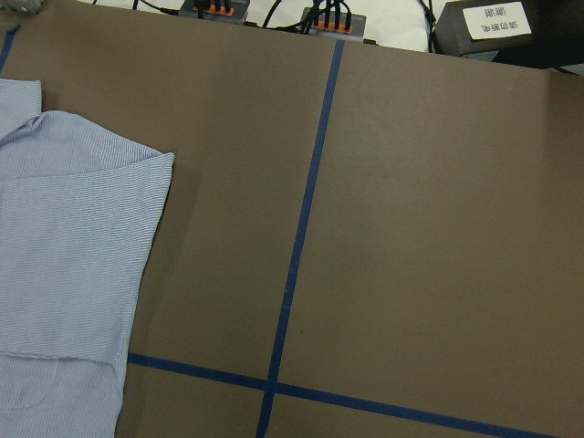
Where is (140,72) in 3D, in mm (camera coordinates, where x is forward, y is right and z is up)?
(504, -183, 174)

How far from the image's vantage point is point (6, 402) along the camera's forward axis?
0.407m

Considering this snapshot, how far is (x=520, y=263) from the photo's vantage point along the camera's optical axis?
17.35 inches

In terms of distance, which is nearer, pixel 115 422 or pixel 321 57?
pixel 115 422

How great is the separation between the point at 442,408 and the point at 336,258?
0.579 ft

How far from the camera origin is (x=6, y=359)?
1.377 feet

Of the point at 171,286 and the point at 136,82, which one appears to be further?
the point at 136,82

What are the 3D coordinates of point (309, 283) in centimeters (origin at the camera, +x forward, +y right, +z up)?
(44.0, 1.7, -6.9)

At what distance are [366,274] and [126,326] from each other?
0.818 feet

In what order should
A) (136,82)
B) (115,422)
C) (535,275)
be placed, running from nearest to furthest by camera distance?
(115,422) < (535,275) < (136,82)

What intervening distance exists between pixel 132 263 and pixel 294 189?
0.614 feet

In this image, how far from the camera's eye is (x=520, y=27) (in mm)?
547

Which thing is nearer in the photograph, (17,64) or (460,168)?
(460,168)

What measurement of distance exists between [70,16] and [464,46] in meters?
0.500

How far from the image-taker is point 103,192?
0.469 metres

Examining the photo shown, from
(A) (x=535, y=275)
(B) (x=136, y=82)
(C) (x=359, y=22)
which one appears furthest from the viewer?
(C) (x=359, y=22)

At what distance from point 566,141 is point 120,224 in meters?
0.502

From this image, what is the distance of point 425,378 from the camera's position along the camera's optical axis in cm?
41.5

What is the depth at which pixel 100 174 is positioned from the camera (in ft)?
1.554

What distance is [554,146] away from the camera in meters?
0.471

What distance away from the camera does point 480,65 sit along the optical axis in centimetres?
49.7

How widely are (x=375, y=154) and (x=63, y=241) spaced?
35.5 centimetres

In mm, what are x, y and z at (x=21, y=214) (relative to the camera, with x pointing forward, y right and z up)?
(465, -300, 3)
